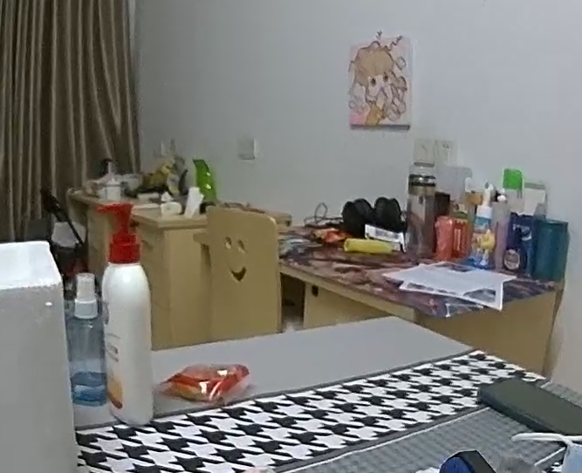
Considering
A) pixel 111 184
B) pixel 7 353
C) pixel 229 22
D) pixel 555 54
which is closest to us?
pixel 7 353

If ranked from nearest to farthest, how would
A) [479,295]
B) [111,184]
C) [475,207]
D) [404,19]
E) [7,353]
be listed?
[7,353] < [479,295] < [475,207] < [404,19] < [111,184]

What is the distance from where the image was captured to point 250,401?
0.520m

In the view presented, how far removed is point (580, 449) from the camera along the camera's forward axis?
0.267 meters

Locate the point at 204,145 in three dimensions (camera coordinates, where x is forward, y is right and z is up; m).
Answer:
(2.943, -0.470, 0.512)

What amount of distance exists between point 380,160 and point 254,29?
105.2 cm

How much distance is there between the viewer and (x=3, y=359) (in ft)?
0.985

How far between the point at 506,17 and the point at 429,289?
0.836 m

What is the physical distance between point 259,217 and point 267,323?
0.261 meters

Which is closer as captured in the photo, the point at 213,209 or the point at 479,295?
the point at 479,295

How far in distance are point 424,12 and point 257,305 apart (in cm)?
104.7

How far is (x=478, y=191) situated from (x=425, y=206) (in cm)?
16.1

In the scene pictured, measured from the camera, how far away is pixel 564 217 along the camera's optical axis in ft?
4.046

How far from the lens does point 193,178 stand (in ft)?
9.898

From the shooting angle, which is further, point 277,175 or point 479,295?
point 277,175

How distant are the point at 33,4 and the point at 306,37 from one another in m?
2.423

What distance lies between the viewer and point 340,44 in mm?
1919

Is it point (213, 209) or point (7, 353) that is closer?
point (7, 353)

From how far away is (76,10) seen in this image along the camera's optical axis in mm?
3515

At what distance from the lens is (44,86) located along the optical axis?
3474 millimetres

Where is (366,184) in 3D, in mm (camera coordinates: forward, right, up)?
(1864, 263, 182)

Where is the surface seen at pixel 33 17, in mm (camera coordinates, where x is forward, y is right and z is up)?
(3340, -1782, 1641)

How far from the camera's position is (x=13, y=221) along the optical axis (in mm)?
3419
